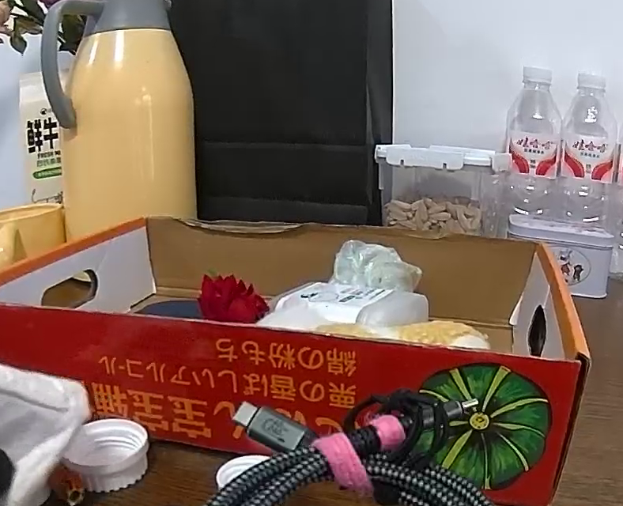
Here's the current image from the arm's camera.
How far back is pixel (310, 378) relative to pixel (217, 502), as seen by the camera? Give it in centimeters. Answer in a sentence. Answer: Measured from the camera, pixel (310, 378) sits behind pixel (217, 502) by 9.9 centimeters.
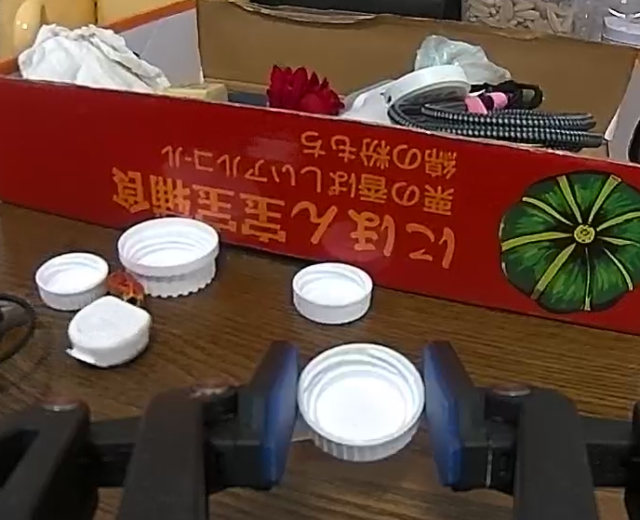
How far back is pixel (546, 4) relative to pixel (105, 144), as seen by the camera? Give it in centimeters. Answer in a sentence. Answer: Measured from the camera, pixel (546, 4) sits behind pixel (105, 144) by 23.5 centimeters.
